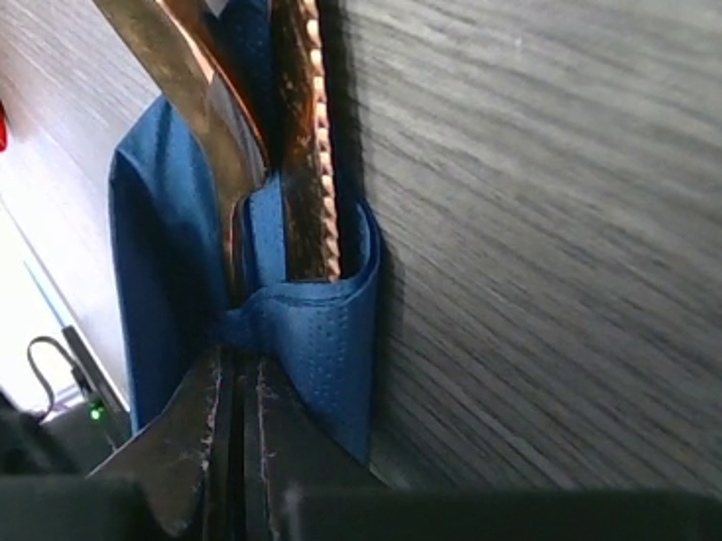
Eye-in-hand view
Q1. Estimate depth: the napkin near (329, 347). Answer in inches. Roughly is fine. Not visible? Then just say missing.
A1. 4 inches

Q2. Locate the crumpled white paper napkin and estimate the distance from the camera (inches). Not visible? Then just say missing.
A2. missing

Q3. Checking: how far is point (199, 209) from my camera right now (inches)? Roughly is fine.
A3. 5 inches

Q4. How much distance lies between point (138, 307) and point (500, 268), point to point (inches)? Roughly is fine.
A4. 3 inches

